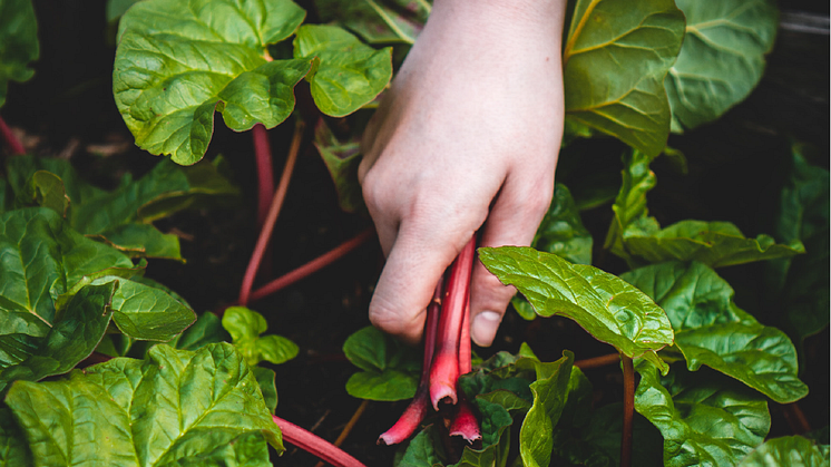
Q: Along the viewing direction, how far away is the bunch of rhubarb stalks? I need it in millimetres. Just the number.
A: 257
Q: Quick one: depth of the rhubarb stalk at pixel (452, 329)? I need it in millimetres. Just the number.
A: 264
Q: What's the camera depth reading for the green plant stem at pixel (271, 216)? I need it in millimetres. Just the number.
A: 333
